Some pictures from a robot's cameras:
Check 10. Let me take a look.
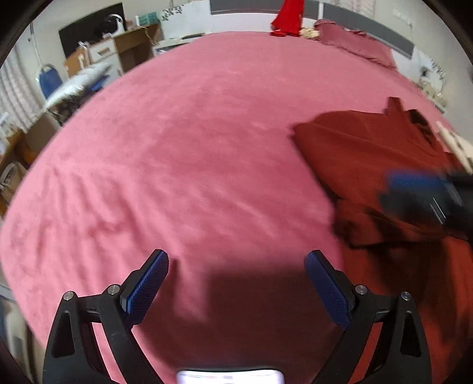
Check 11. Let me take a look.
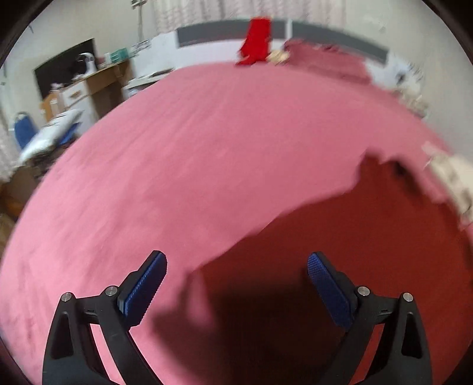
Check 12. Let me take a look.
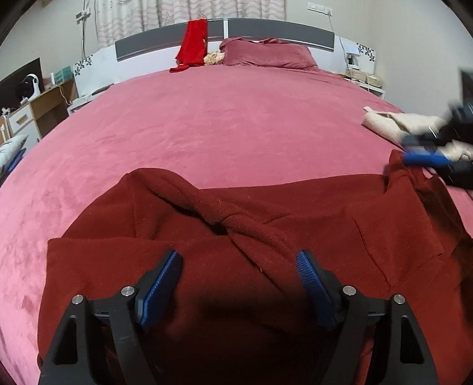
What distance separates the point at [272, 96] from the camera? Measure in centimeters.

Its depth is about 40.2cm.

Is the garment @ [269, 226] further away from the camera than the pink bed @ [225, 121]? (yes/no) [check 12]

no

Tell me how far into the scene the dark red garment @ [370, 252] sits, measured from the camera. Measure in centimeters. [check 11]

I'd say 12.8cm.

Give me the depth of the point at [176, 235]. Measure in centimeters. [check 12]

About 13.1cm from the camera.

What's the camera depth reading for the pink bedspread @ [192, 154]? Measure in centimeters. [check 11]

Its depth is about 24.1cm.

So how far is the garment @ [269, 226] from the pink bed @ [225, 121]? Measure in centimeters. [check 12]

Close to 20.5cm.

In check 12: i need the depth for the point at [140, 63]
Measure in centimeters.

117.2cm or so.

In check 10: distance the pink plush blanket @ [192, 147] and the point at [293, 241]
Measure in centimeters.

Best guess: 13.5cm.

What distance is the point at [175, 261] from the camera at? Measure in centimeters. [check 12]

Roughly 9.9cm.

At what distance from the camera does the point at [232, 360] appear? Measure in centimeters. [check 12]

Maybe 7.3cm.

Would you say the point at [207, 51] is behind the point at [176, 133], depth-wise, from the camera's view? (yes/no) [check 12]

yes

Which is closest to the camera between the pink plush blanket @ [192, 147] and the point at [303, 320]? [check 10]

The point at [303, 320], I think.

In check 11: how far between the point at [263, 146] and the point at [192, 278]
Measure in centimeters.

They're about 18.6cm apart.

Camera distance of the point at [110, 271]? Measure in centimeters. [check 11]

I'd say 13.8cm.

